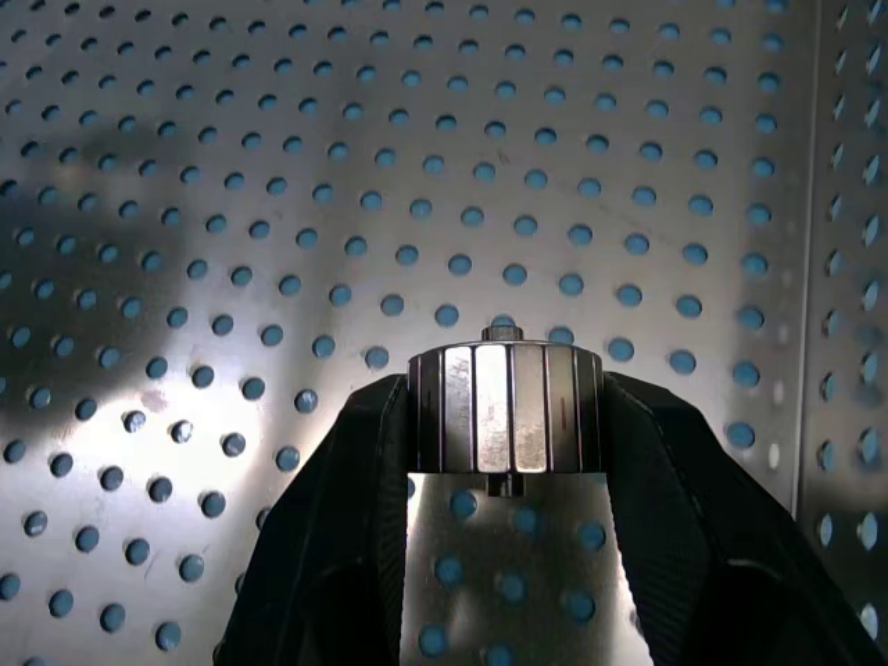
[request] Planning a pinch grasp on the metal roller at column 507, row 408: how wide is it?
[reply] ~3 centimeters.
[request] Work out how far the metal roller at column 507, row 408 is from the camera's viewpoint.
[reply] ~9 centimeters.
